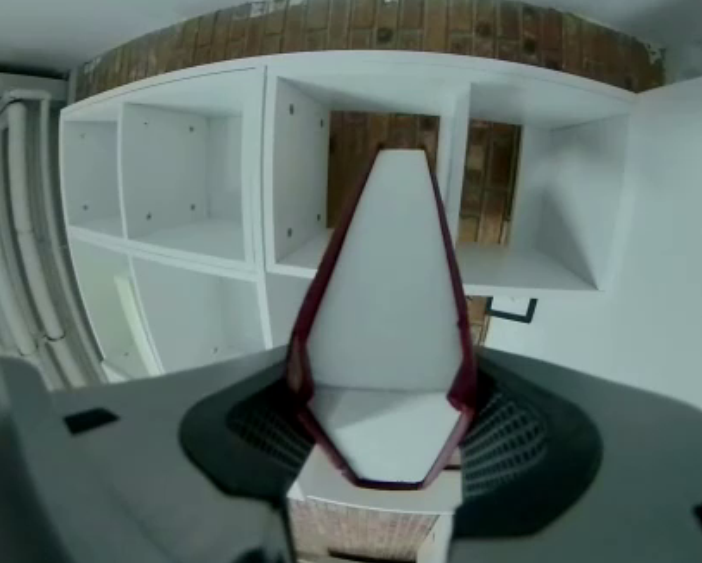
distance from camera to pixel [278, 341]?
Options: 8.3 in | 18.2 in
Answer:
18.2 in
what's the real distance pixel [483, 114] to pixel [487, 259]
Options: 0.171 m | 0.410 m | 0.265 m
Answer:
0.265 m
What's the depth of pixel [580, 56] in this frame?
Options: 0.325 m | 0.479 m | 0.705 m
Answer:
0.325 m
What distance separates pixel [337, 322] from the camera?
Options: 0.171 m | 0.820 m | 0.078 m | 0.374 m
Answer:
0.078 m
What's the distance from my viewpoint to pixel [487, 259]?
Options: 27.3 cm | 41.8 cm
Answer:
41.8 cm
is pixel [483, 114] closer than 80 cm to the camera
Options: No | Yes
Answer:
Yes
